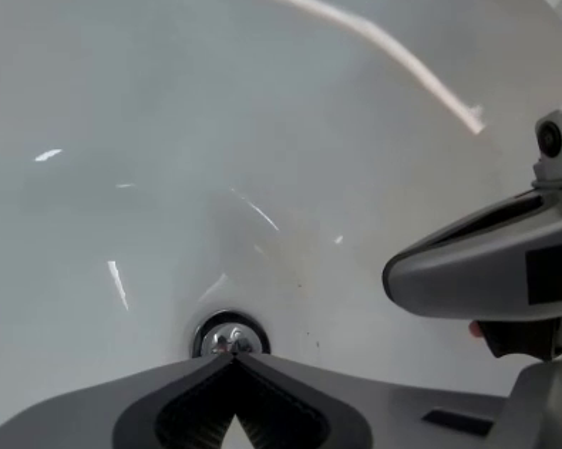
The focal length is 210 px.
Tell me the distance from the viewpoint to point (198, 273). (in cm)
about 15.1 cm
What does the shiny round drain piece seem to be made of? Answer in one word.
Metal
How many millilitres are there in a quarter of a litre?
250 millilitres
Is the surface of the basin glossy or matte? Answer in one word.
Glossy
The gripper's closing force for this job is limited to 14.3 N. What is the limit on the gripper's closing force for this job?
The closing force is limited to 14.3 N.
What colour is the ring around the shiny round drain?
The ring around the drain is black.
